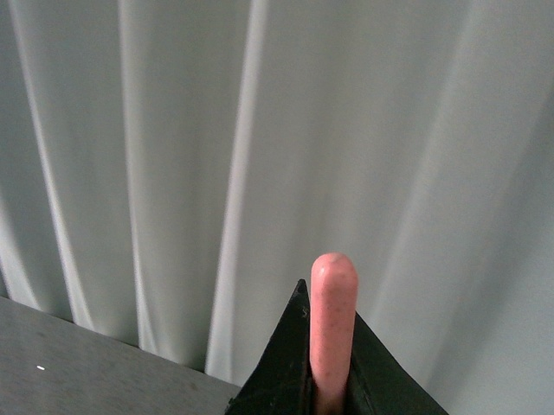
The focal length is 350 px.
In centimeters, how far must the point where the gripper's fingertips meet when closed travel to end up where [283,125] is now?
25.8

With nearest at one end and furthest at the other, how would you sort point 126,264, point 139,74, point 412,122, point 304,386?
point 304,386, point 412,122, point 139,74, point 126,264

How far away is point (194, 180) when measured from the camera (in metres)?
0.427

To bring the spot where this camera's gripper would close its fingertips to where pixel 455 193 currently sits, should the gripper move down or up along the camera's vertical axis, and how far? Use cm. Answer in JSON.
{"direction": "up", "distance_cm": 4.0}

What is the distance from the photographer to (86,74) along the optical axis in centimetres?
39.2

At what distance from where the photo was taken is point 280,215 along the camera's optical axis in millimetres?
378

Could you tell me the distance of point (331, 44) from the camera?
1.019ft

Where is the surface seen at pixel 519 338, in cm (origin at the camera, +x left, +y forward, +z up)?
(-25.6, 36.0, -13.4)

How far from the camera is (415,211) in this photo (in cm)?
32.2

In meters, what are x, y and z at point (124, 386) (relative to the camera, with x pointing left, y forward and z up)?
(0.223, 0.498, -0.254)

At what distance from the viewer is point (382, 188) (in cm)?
36.7

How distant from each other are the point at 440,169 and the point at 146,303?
42.0cm

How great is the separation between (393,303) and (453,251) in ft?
0.275

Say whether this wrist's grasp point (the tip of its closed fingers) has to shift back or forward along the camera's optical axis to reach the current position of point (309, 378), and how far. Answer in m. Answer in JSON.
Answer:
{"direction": "back", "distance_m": 0.030}

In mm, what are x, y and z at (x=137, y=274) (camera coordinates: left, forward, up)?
(193, 473, -86)

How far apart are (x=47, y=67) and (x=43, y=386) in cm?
43.0

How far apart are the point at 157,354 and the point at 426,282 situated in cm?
42.9

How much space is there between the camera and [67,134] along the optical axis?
0.425m

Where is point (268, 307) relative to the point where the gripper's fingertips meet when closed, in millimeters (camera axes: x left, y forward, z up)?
(19, 339, -99)

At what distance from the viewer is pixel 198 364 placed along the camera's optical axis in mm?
552

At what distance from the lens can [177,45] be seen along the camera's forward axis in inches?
13.56

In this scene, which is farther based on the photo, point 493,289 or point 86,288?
point 86,288

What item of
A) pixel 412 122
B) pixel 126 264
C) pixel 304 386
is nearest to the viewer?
pixel 304 386

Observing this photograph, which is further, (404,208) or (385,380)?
(404,208)

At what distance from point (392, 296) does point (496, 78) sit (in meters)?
0.226

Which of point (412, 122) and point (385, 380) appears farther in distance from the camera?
point (412, 122)

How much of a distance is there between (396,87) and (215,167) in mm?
219
